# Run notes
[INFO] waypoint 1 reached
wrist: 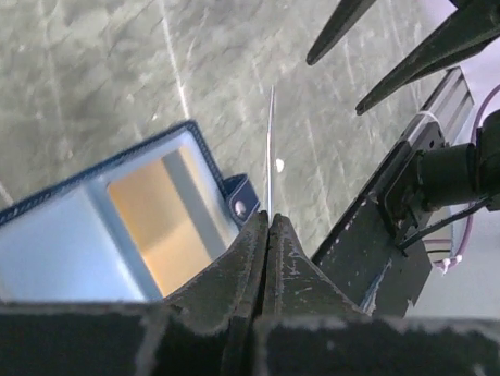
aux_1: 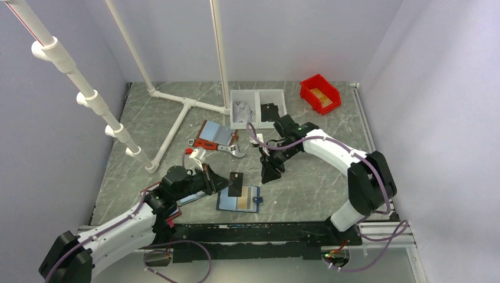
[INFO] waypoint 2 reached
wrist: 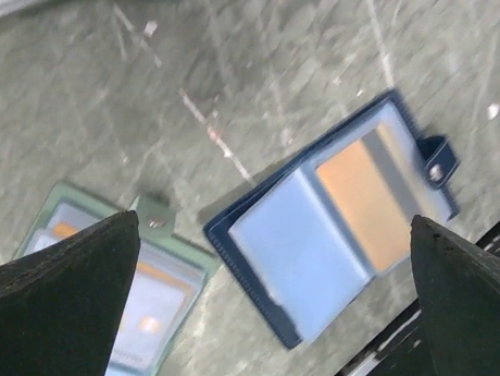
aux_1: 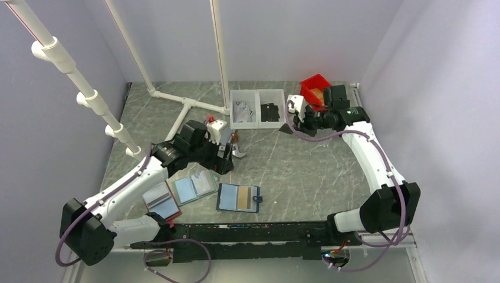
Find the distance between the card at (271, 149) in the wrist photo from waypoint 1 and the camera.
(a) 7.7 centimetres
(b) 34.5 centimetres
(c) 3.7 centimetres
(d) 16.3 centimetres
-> (b)
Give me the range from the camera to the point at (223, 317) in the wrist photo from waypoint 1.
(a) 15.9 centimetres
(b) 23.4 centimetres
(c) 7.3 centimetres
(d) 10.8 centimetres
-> (c)
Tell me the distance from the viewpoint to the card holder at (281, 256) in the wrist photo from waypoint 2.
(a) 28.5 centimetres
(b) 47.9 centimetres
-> (a)
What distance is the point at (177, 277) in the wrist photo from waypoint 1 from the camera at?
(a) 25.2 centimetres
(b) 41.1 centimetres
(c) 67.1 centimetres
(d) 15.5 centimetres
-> (a)
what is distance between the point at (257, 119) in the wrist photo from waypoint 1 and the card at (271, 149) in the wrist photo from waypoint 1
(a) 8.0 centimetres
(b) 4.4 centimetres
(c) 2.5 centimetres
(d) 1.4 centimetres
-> (c)
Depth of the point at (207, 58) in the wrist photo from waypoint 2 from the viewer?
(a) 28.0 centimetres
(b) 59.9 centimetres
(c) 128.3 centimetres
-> (a)
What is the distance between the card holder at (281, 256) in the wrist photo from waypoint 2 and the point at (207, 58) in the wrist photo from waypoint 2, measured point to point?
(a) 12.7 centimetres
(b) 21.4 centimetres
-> (a)
